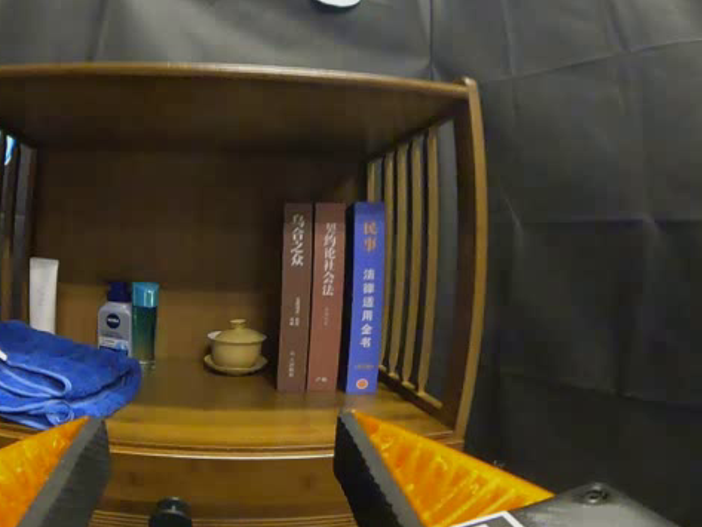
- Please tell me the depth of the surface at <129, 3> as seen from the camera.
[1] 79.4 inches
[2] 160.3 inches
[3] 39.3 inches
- [3] 39.3 inches
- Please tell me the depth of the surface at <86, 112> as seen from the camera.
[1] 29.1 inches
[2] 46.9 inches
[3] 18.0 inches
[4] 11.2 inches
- [3] 18.0 inches
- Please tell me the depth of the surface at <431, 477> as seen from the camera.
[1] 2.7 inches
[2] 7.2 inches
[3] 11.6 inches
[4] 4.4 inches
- [4] 4.4 inches
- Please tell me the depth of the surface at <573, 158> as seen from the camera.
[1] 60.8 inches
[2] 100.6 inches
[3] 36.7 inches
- [3] 36.7 inches
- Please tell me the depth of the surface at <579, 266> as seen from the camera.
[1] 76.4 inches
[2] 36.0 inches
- [2] 36.0 inches
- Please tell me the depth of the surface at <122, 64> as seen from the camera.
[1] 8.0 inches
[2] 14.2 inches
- [2] 14.2 inches
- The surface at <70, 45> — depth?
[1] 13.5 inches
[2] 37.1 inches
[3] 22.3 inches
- [2] 37.1 inches
